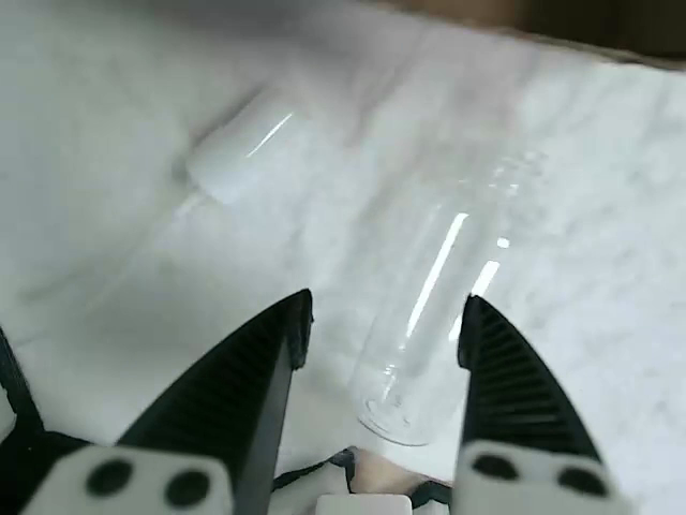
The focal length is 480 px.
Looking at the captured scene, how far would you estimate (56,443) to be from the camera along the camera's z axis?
0.263 metres

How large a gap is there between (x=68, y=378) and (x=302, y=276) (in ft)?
0.410

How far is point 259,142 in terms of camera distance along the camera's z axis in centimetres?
18.4

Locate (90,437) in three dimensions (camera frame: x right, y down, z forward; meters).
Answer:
(-0.127, 0.087, 0.235)

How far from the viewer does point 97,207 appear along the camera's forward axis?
0.645 feet

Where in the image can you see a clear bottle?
(430, 290)

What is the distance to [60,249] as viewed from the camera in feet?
0.669

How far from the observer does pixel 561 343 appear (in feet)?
0.686

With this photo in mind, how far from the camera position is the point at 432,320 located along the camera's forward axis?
8.12 inches

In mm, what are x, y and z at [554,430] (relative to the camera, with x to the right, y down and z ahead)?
(36, 31, 87)

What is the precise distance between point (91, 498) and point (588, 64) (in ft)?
0.619

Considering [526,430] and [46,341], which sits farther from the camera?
[46,341]

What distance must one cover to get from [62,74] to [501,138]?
0.537 feet

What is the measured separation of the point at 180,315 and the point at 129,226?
0.044 meters

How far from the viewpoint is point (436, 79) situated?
17.3 cm

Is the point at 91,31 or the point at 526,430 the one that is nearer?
the point at 526,430

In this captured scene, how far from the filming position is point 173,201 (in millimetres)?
194

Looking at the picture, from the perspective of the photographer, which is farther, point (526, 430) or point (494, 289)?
point (494, 289)
